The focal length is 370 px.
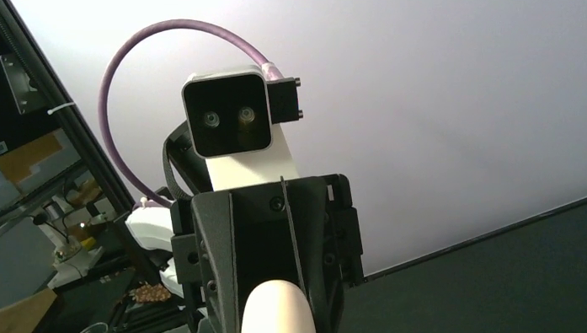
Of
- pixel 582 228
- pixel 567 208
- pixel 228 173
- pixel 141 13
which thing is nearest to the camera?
pixel 228 173

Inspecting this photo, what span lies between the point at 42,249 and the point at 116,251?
0.28m

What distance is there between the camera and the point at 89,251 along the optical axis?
1.30 metres

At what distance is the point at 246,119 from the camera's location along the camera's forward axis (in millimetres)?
184

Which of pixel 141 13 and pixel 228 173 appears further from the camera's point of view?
pixel 141 13

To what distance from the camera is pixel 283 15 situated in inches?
23.04

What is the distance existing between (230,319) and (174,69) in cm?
55.5

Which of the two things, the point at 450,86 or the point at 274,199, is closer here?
the point at 274,199

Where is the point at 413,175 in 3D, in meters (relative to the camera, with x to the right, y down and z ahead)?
(0.224, 0.018, 0.694)

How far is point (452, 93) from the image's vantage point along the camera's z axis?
644mm

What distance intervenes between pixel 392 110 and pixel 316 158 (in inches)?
6.20

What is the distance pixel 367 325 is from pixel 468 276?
18.8cm

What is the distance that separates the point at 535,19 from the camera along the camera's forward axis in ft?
2.00

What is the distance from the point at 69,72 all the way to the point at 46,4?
10.8 cm

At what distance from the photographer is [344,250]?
0.22m

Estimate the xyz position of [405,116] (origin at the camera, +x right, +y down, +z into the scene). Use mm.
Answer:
(196, -87, 654)

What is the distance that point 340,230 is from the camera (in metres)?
0.22

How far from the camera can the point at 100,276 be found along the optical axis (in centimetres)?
120.9

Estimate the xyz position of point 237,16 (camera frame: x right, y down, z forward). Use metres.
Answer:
(-0.090, -0.240, 0.582)

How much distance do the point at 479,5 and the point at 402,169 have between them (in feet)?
0.97

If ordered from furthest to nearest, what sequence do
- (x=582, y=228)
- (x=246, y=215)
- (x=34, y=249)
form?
(x=34, y=249) > (x=582, y=228) > (x=246, y=215)

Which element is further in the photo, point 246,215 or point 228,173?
point 228,173

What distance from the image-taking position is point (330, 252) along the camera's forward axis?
0.634 ft
